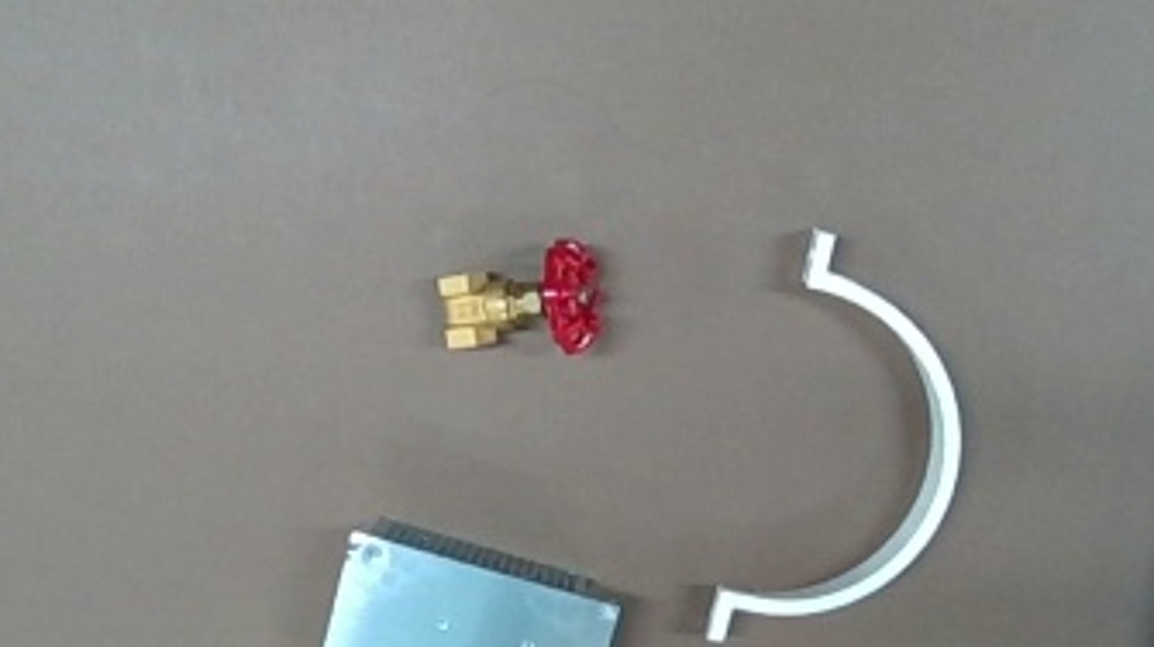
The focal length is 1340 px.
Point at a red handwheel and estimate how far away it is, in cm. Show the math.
Position in the image: (570, 266)
Opposite edges: (571, 239), (571, 352)
Span in the image = 352 − 239 = 113 px
Actual span ≈ 5.0 cm
Depth = focal length × actual span / span in the image = 1340 × 5.0 / 113 = 59.3 cm
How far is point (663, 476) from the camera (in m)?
0.646
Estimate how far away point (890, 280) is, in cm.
62.1
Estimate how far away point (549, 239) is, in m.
0.630
